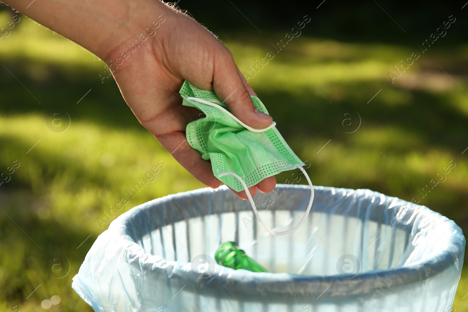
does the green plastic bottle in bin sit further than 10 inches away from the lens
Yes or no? Yes
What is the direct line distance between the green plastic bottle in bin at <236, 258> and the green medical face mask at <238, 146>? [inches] 4.7 inches
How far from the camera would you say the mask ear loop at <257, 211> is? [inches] 29.7 inches
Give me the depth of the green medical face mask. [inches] 28.7 inches
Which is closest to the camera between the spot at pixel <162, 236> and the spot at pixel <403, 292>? The spot at pixel <403, 292>
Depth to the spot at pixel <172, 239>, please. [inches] 30.5 inches
